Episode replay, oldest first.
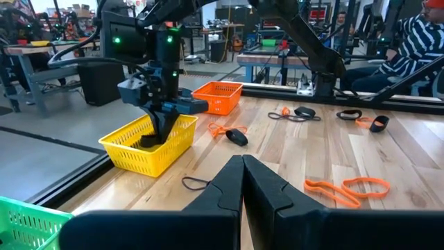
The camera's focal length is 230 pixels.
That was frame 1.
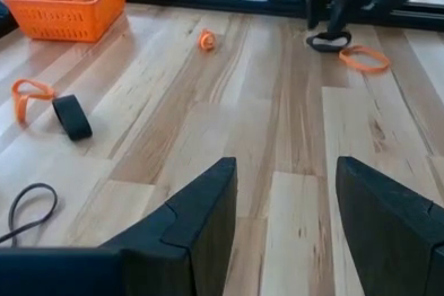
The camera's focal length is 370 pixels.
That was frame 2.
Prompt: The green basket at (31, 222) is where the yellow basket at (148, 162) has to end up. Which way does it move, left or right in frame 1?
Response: left

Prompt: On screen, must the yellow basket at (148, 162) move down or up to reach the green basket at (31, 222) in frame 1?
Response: down

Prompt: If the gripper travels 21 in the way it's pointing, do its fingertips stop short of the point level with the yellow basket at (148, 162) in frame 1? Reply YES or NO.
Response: NO

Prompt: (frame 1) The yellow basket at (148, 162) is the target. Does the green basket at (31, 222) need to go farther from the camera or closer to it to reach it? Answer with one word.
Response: farther

